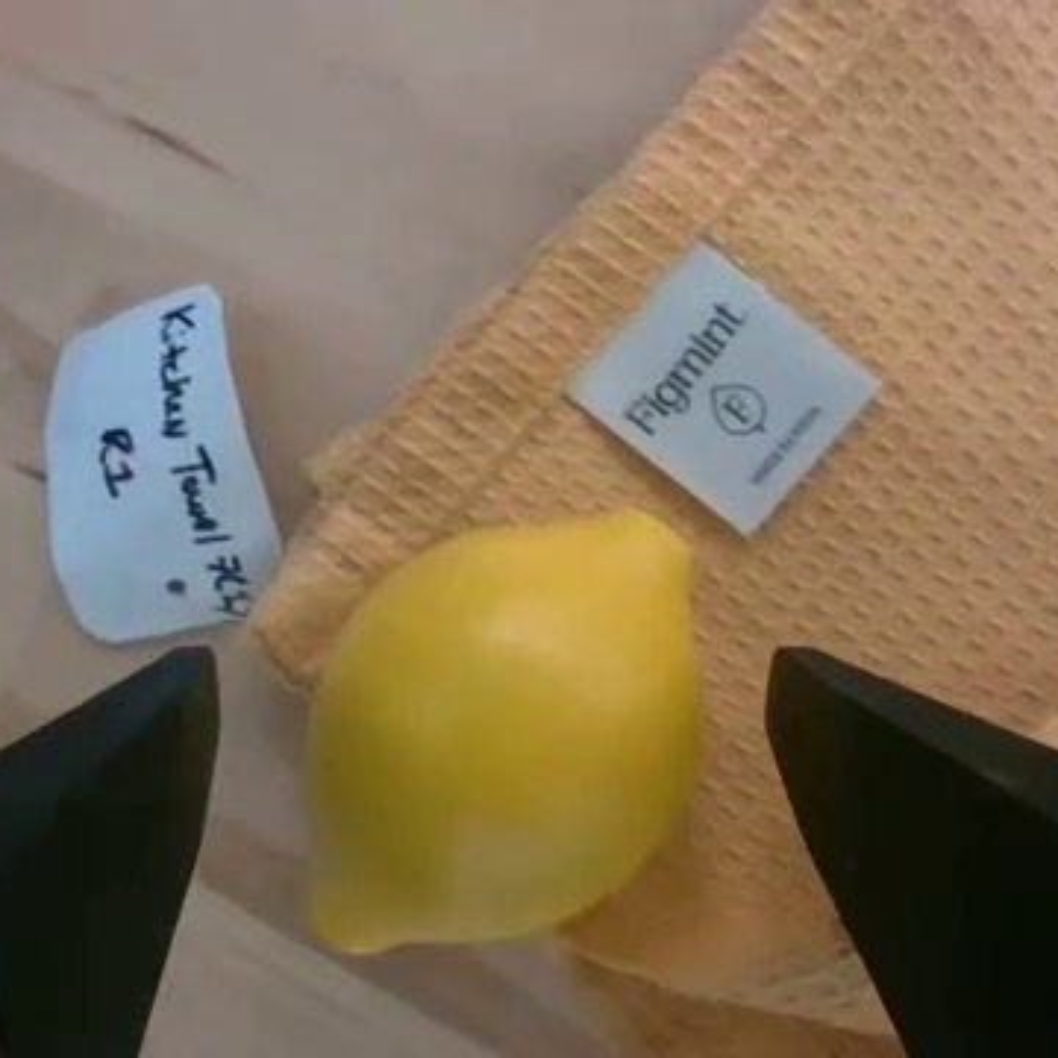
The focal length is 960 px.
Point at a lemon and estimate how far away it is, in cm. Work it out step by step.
Position in the image: (509, 689)
Edges: (485, 531), (516, 936)
Size in the image = √((516 - 485)² + (936 - 531)²) = 406 px
Actual size ≈ 4.5 cm
Depth = focal length · actual size / size in the image = 960 · 4.5 / 406 = 10.6 cm
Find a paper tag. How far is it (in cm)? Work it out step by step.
Position in the image: (718, 383)
Edges: (636, 316), (813, 461)
Size in the image = √((813 - 636)² + (461 - 316)²) = 229 px
Actual size ≈ 2.9 cm
Depth = focal length · actual size / size in the image = 960 · 2.9 / 229 = 12.2 cm
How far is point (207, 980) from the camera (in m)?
0.146
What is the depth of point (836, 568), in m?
0.124
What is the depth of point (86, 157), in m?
0.148
